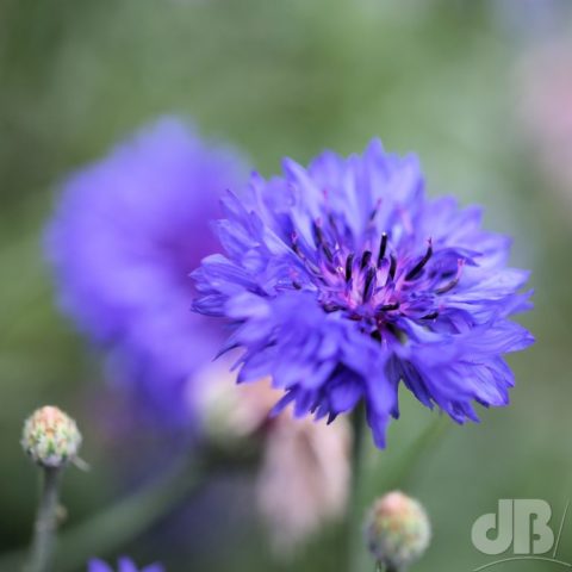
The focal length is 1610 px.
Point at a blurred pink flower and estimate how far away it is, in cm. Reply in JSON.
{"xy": [285, 457], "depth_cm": 26.4}
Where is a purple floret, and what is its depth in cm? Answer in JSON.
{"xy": [364, 291], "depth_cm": 19.7}
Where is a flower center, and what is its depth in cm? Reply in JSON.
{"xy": [378, 279], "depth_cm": 20.0}
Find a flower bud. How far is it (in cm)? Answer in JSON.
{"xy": [50, 437], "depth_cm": 19.4}
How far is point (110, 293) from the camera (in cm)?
29.6
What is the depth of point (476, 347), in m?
0.18
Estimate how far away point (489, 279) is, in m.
0.20
